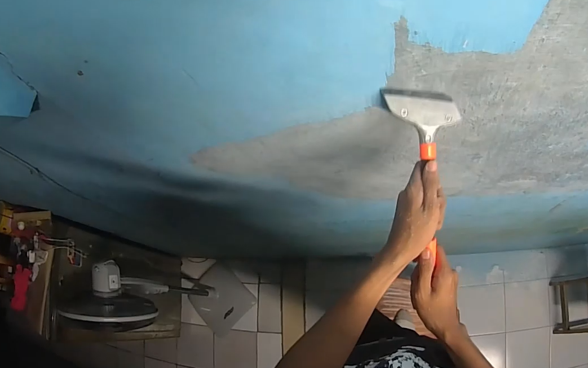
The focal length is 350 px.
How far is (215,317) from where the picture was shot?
6.371 ft

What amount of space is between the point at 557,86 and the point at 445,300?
0.346 meters

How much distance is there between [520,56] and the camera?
0.326 meters

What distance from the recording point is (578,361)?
1317mm

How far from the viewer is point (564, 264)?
152.9 cm

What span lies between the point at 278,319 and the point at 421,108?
5.732 feet

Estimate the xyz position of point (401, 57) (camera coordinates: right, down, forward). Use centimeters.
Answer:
(12.1, -14.8, 37.1)

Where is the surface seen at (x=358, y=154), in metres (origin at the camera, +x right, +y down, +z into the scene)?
(0.119, -0.055, 0.637)

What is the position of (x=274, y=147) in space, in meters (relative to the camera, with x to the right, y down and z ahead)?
(-0.036, -0.066, 0.626)

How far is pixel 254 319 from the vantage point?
190.7 cm

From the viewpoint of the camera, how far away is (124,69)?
0.403 m

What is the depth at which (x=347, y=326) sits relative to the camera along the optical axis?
42.2cm

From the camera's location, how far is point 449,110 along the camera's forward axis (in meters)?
0.419

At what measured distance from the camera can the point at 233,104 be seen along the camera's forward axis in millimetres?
493
